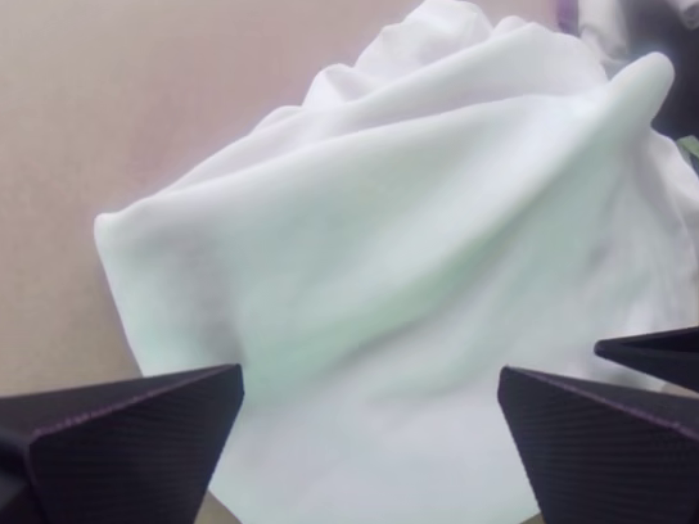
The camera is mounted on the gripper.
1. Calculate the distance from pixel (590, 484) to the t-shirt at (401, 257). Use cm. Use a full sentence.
The estimated distance from the t-shirt at (401, 257) to pixel (590, 484) is 8.4 cm.
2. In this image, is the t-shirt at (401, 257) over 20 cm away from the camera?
no
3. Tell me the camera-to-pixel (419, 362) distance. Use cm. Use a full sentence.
From the lens, pixel (419, 362) is about 14.1 cm away.
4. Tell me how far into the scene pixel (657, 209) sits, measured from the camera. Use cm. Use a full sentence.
The camera sees pixel (657, 209) at a depth of 18.0 cm.
